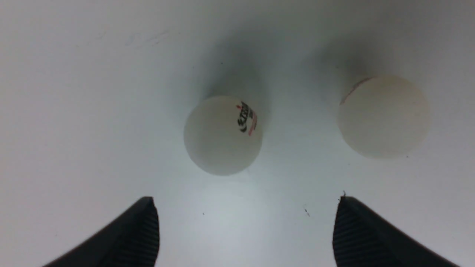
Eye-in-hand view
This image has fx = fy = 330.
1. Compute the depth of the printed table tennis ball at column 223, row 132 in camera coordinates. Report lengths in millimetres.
Approx. 159 mm.
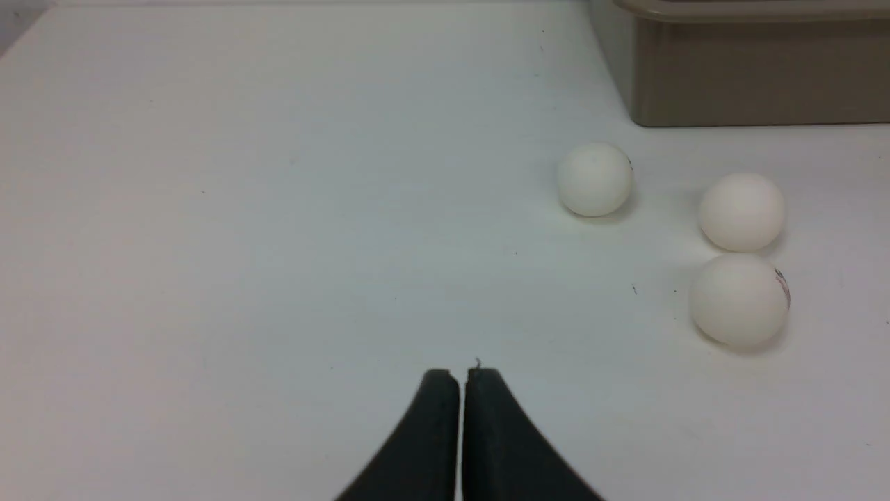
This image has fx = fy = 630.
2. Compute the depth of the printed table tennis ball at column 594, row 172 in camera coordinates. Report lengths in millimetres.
Approx. 325 mm.
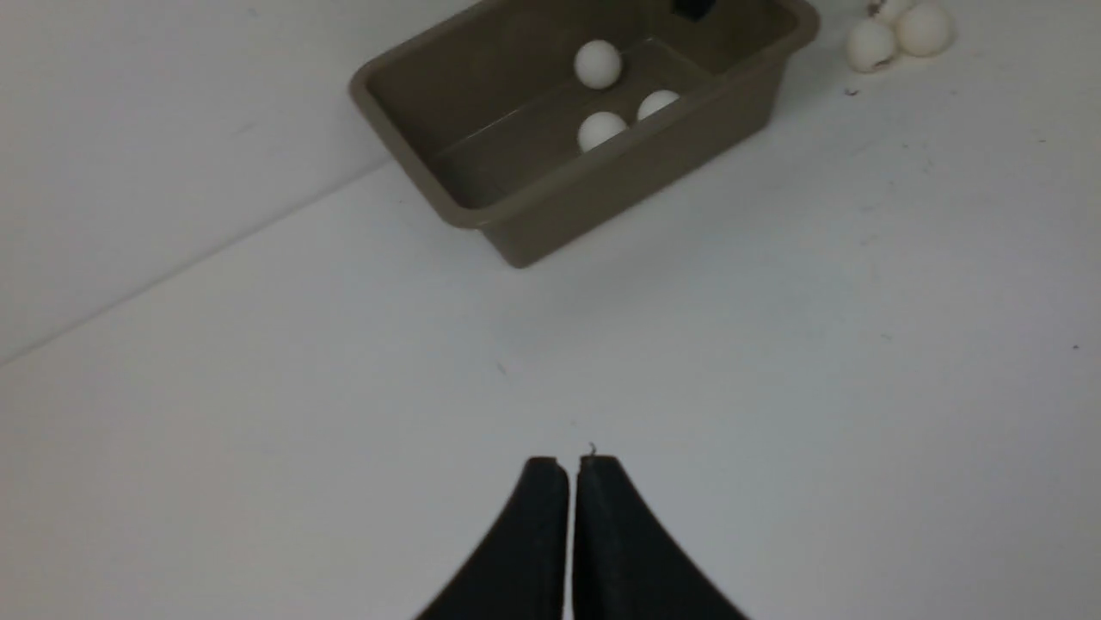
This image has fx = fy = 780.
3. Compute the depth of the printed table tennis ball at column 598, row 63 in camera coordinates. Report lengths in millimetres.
Approx. 645 mm.
